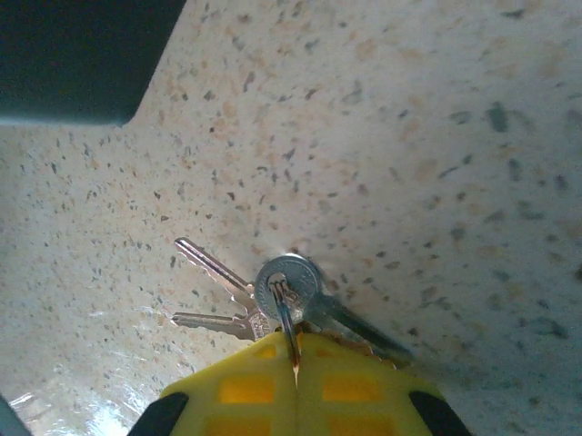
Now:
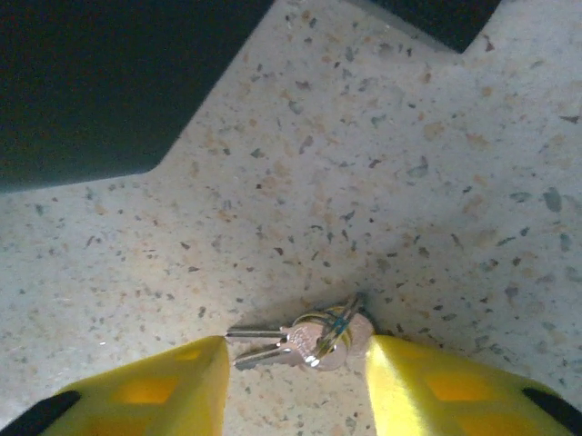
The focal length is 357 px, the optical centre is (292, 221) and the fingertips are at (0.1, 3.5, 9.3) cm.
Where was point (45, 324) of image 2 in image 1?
[62, 275]
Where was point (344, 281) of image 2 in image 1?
[289, 225]
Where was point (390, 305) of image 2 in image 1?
[333, 252]
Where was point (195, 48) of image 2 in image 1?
out of view
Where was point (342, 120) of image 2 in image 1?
[279, 50]
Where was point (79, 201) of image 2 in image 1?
[80, 157]
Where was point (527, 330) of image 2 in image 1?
[478, 280]
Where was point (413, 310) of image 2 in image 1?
[355, 257]
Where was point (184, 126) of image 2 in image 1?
[151, 76]
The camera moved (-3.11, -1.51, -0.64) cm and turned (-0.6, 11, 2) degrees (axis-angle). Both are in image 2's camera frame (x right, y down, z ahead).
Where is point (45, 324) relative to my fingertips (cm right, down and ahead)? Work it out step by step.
Match in image 1: (62, 275)
Lens distortion: small
With the camera's turn undone = (62, 275) rotated by (0.6, -11, -2) degrees = (-47, 290)
Shift in x = -47 − 45 = -92 px
Pixels from centre = -47 − 292 = -339 px
Depth = (focal length × move right − pixels from centre × move ahead) / shift = (357 × (-3.11) − (-339) × (-0.64)) / (-92) = (-1110.27 − 216.96) / (-92) = -1327.23 / (-92) = 14.4 cm
Right of the camera = (x − centre x) × depth / focal length = (45 − 292) × 14.4 / 357 = -10.0 cm
Down from the camera = (y − centre y) × depth / focal length = (324 − 221) × 14.4 / 357 = 4.2 cm
From the fingertips = (right, down, depth) − fingertips = (-10.0, 4.2, 14.4) − (0.1, 3.5, 9.3) = (-10.1, 0.7, 5.1) cm
Between the fingers? no
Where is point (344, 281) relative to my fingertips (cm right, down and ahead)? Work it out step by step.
Match in image 1: (289, 225)
Lens distortion: small
With the camera's turn undone = (289, 225) rotated by (0.6, -11, -2) degrees = (220, 223)
Shift in x = 220 − 344 = -124 px
Pixels from centre = 220 − 292 = -72 px
Depth = (focal length × move right − pixels from centre × move ahead) / shift = (357 × (-3.11) − (-72) × (-0.64)) / (-124) = (-1110.27 − 46.08) / (-124) = -1156.35 / (-124) = 9.3 cm
Right of the camera = (x − centre x) × depth / focal length = (344 − 292) × 9.3 / 357 = 1.4 cm
Down from the camera = (y − centre y) × depth / focal length = (281 − 221) × 9.3 / 357 = 1.6 cm
From the fingertips = (right, down, depth) − fingertips = (1.4, 1.6, 9.3) − (0.1, 3.5, 9.3) = (1.3, -1.9, 0.0) cm
Between the fingers? maybe
